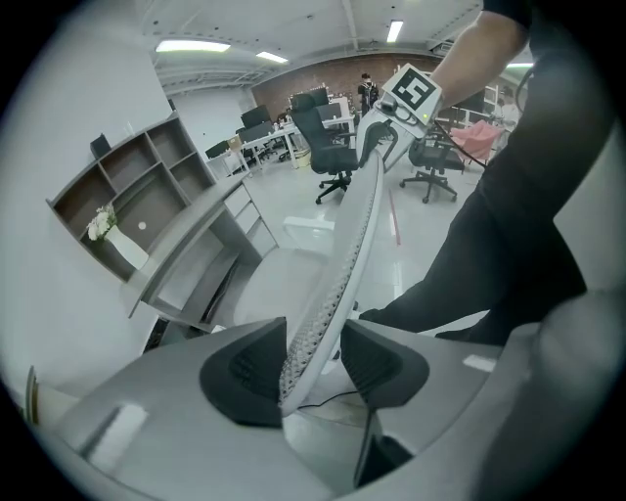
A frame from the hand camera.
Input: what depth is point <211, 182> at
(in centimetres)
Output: approx. 99 cm
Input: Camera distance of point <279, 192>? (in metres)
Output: approx. 2.31 m
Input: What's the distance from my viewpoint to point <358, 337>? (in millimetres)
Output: approx. 74 mm
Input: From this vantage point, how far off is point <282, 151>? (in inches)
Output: approx. 169 in
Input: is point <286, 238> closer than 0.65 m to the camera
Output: no
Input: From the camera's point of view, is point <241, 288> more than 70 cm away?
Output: yes
